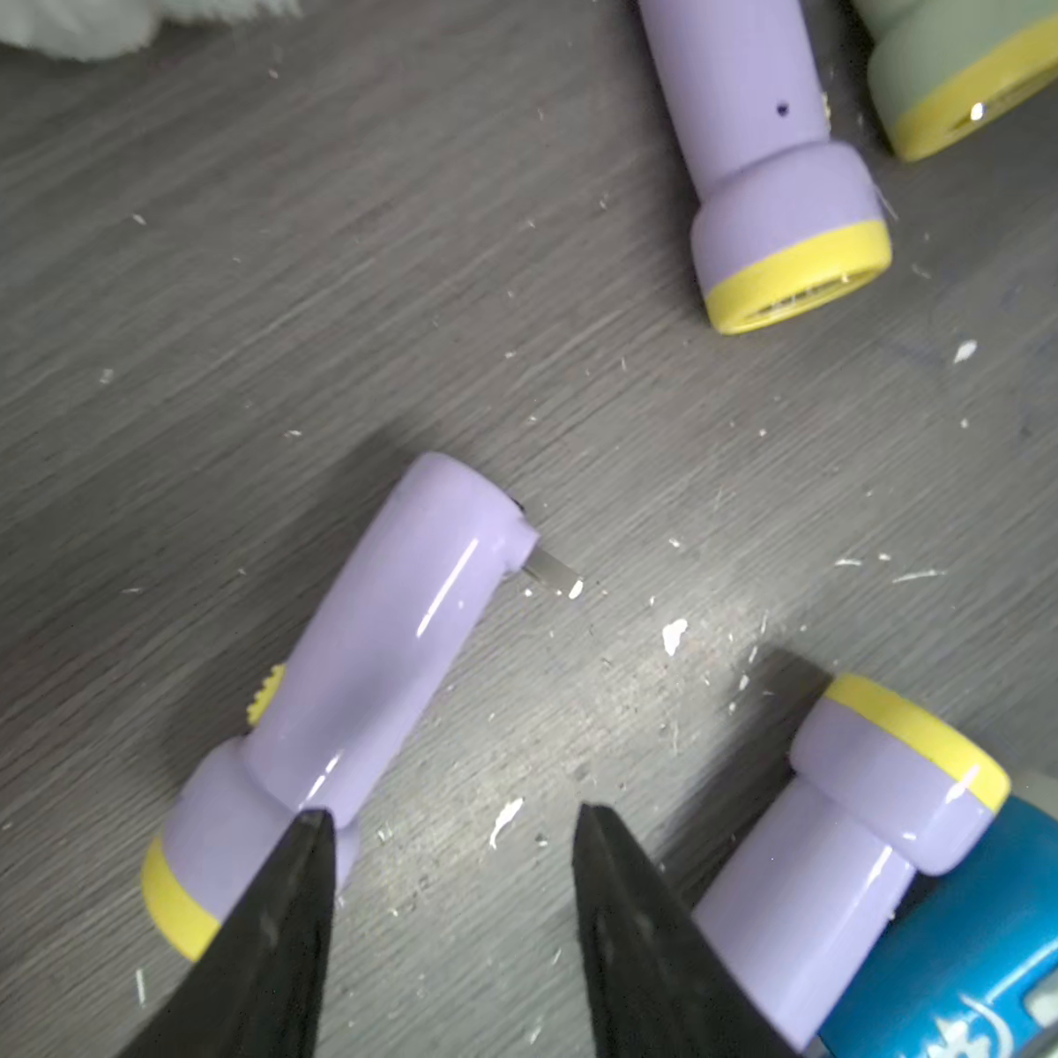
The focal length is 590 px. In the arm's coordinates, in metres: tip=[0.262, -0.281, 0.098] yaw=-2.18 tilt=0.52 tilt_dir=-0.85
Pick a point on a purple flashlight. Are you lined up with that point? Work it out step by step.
Purple flashlight: at (361, 659)
Where the gripper would land: (420, 740)
Offset right in the picture ≈ -0.014 m
Offset up in the picture ≈ 0.020 m
Picture right, in the arm's axes = (cos(yaw), sin(yaw)) = (cos(-2.18), sin(-2.18)) = (-0.572, -0.820)
Picture up, in the arm's axes = (-sin(yaw), cos(yaw)) = (0.820, -0.572)
Move = offset right × picture right + offset up × picture up = -0.014 × (-0.572, -0.820) + 0.020 × (0.820, -0.572) = (0.024, 0.000) m
Goal = tip + move = (0.262, -0.281) + (0.024, 0.000) = (0.286, -0.281) m
Length of the move = √(0.024² + 0.000²) = 0.024 m
Lined up (within 0.02 m)? 0.024 ≥ 0.02, so no
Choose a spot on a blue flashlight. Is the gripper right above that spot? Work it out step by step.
Blue flashlight: at (1013, 923)
Where the gripper would land: (420, 740)
Offset right in the picture ≈ 0.164 m
Offset up in the picture ≈ -0.055 m
Picture right, in the arm's axes = (cos(yaw), sin(yaw)) = (cos(-2.18), sin(-2.18)) = (-0.572, -0.820)
Picture up, in the arm's axes = (-sin(yaw), cos(yaw)) = (0.820, -0.572)
Move = offset right × picture right + offset up × picture up = 0.164 × (-0.572, -0.820) + (-0.055) × (0.820, -0.572) = (-0.139, -0.103) m
Goal = tip + move = (0.262, -0.281) + (-0.139, -0.103) = (0.123, -0.384) m
Length of the move = √((-0.139)² + (-0.103)²) = 0.173 m
Lined up (within 0.02 m)? 0.173 ≥ 0.02, so no
